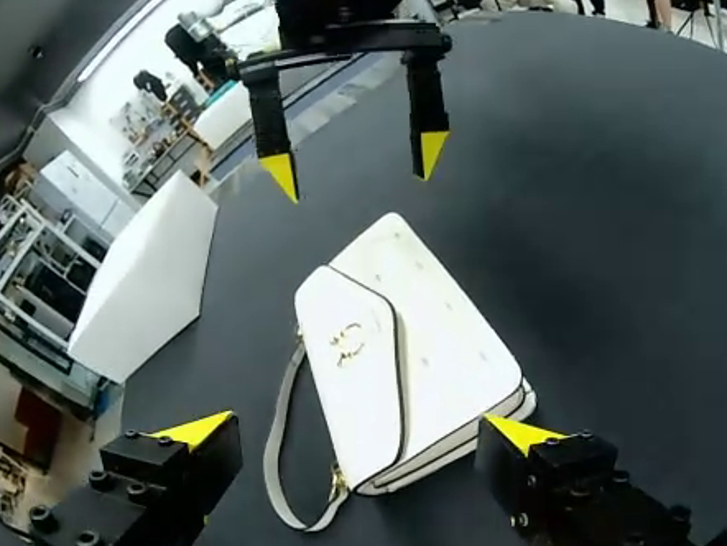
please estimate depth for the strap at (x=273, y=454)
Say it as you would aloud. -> two hundred eighty-six millimetres
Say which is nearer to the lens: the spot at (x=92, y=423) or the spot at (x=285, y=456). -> the spot at (x=285, y=456)
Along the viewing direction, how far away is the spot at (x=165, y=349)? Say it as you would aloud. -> five hundred forty-three millimetres
